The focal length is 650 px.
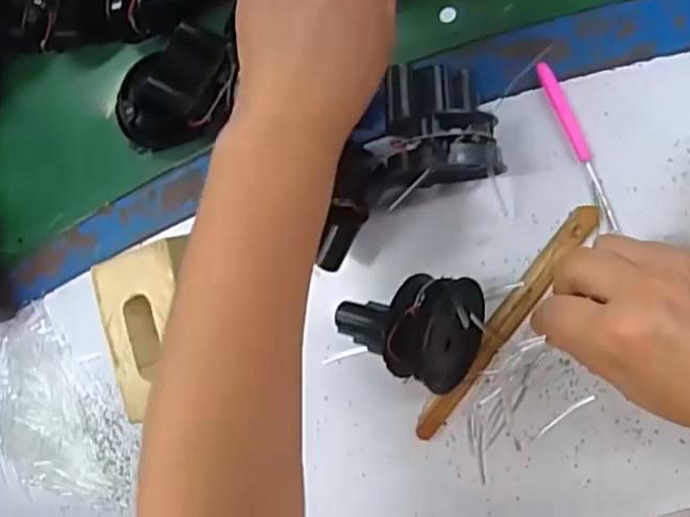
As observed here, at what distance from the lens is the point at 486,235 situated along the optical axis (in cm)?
38.7

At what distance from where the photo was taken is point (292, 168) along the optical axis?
0.906ft

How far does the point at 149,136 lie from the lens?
18.05 inches

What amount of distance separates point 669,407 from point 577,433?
119 mm

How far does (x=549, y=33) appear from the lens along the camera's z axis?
1.179ft

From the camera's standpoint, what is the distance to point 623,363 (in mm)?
263

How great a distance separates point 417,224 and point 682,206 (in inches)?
6.34

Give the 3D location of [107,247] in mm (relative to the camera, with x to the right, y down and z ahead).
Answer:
(-195, -16, 508)

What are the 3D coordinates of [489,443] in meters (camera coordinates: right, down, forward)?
(0.090, 0.116, 0.391)

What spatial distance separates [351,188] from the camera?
0.37 metres

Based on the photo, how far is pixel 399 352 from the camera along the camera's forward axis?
0.35 m

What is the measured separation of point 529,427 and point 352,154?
0.20 meters

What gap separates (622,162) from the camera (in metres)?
0.35

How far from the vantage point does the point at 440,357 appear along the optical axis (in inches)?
13.97

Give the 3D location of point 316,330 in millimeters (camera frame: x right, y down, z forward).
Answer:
(-19, 47, 435)
